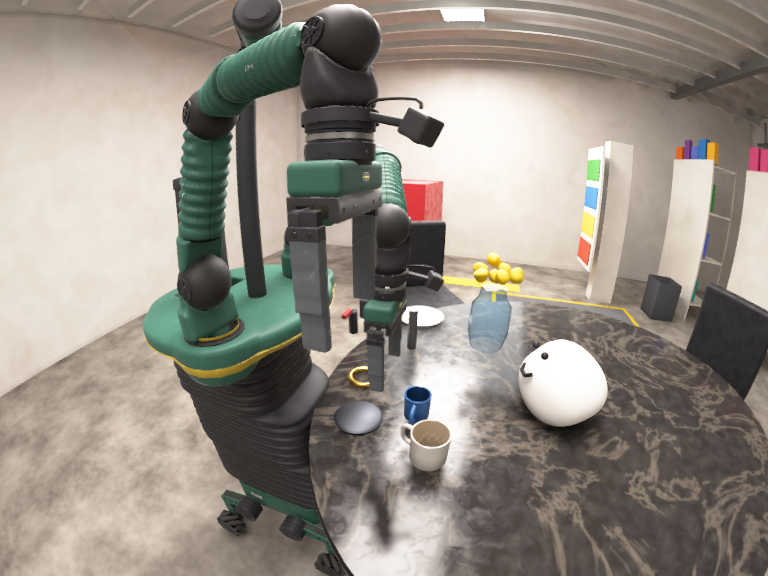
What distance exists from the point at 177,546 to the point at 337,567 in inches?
28.16

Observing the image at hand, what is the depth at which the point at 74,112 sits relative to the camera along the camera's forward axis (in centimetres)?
172.2

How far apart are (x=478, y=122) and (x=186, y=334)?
16.051ft

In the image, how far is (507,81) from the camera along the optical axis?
13.002 feet

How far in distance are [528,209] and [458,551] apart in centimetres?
485.2

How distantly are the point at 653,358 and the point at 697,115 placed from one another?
5262 millimetres

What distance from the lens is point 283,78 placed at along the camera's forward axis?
0.903ft

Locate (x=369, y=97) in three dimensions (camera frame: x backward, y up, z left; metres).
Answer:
(-0.249, 0.162, 0.012)

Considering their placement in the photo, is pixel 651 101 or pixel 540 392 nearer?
pixel 540 392

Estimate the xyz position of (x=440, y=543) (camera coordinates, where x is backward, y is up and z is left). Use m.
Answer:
(-0.475, -0.471, -0.104)

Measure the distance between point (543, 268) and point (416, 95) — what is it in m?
3.298

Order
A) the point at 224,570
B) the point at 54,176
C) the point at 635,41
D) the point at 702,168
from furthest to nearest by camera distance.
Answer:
1. the point at 702,168
2. the point at 635,41
3. the point at 54,176
4. the point at 224,570

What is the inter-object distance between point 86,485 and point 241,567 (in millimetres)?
1021

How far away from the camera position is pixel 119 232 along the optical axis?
8.354ft

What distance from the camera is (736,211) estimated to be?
315.1 cm

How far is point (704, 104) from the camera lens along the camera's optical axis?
2845 mm

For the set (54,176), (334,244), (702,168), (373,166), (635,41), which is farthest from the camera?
(334,244)

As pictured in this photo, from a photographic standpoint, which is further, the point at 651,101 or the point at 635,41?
the point at 651,101

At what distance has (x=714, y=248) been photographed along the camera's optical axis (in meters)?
3.525

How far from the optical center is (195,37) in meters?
2.718

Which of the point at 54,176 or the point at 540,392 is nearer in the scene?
the point at 540,392

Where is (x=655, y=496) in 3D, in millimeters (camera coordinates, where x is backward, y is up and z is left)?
(-466, -480, -625)

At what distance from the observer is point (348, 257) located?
5012 mm
